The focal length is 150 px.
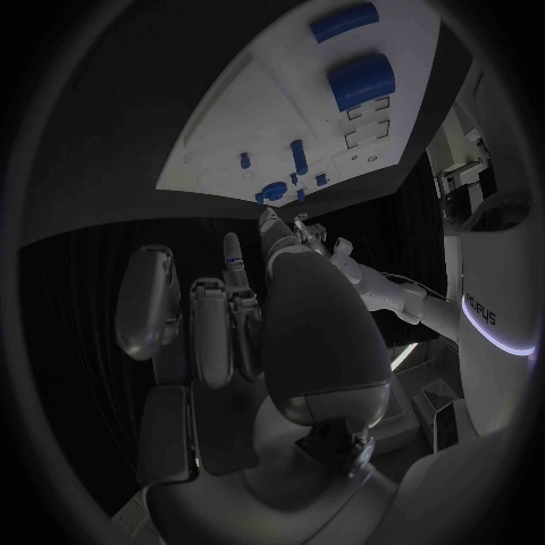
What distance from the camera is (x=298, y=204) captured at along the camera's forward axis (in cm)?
54.0

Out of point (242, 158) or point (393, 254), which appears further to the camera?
point (393, 254)

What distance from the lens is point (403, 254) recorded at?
1166 millimetres

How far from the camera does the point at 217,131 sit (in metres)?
0.13

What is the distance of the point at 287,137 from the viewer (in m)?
0.17

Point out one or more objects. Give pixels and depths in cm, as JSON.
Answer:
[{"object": "board", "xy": [262, 126], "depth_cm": 14.0}]

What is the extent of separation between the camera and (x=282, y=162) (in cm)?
23.1

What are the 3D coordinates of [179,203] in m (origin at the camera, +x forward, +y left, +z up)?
(0.285, 0.192, 0.117)

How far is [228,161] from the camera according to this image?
18.5 cm

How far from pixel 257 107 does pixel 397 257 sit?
1732 millimetres

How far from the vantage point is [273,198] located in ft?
1.15

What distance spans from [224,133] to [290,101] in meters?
0.07

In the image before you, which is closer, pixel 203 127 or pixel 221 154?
pixel 203 127

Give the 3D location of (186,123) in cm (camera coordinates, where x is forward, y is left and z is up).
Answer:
(12.3, 9.0, 13.0)

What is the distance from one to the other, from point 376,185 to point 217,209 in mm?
552

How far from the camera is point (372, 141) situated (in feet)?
0.62

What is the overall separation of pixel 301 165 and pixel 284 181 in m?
0.15

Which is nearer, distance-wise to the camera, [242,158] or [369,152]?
[242,158]
